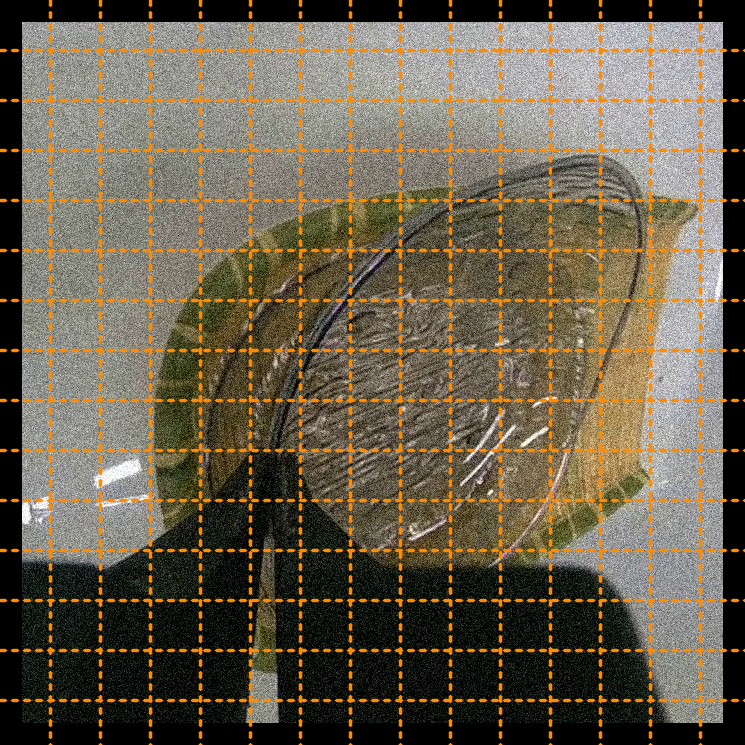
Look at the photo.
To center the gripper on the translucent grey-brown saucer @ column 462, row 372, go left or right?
In this image, the translucent grey-brown saucer @ column 462, row 372 sits on the gripper's right.
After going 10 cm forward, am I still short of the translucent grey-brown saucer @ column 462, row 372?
no
